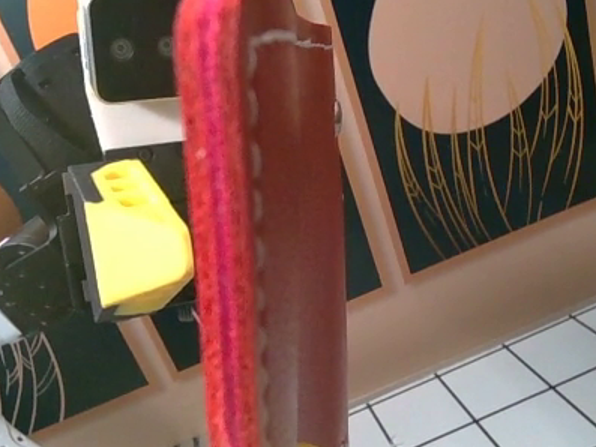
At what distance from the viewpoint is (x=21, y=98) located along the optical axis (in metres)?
0.285

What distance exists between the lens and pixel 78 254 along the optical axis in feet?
0.800

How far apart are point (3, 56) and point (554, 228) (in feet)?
2.463

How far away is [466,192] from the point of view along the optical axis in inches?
32.41

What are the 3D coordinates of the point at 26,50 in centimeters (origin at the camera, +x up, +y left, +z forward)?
(18.9, 29.7, 63.6)

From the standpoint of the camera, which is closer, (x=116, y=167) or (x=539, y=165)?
(x=116, y=167)

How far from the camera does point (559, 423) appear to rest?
26.13 inches

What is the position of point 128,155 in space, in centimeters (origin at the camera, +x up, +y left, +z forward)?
(2.7, 6.9, 23.7)

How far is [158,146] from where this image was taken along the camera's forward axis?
0.241m

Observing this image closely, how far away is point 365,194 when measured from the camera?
789 mm

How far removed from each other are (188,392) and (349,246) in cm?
30.1

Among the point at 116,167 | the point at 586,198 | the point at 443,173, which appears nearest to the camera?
the point at 116,167

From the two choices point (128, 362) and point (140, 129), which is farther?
point (128, 362)

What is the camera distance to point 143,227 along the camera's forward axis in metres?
0.175

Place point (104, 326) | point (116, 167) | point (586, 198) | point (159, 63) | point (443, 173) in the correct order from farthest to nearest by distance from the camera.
point (586, 198) > point (443, 173) > point (104, 326) > point (159, 63) > point (116, 167)

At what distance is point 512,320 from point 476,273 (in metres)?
0.109

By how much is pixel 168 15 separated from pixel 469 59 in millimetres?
610

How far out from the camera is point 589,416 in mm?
660

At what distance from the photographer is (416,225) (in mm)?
820

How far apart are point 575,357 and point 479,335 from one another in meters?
0.168

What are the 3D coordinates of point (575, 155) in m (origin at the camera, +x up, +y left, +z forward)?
(0.092, -0.378, 0.845)

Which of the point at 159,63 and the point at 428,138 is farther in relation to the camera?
the point at 428,138
